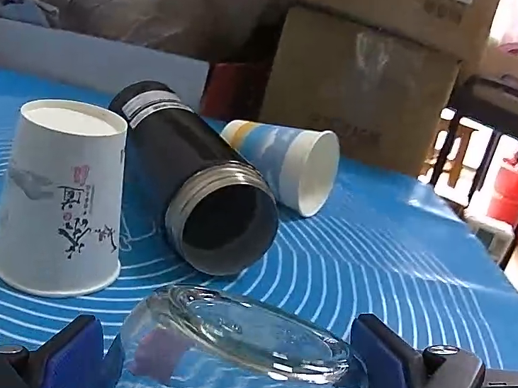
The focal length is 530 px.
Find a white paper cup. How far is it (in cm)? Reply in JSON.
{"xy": [55, 241], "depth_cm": 22.7}
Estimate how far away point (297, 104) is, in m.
0.695
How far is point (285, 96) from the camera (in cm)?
69.6
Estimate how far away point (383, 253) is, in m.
0.389
